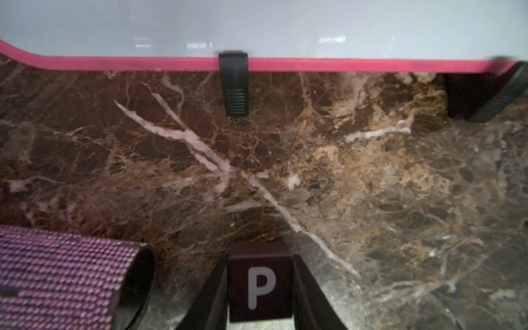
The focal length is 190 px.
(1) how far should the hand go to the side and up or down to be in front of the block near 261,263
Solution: 0.001 m to the right, 0.014 m up
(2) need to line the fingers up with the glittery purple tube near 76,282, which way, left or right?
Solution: left
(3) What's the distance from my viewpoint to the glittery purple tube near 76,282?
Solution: approx. 0.069 m
